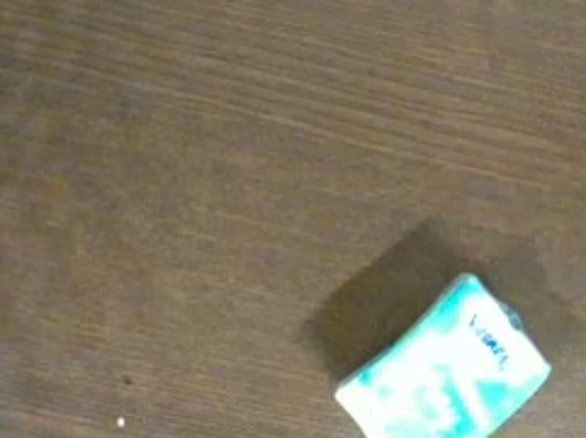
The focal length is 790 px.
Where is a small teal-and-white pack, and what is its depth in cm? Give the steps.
Pixel: (455, 378)
Endpoints: (402, 339), (489, 434)
Span in the image = sqrt((489 - 402)^2 + (434 - 339)^2) = 129 px
True span ≈ 5.1 cm
Distance = focal length * true span / span in the image = 790 * 5.1 / 129 = 31.2 cm
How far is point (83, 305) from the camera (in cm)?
34.9
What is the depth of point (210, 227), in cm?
36.2
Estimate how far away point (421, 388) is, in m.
0.32
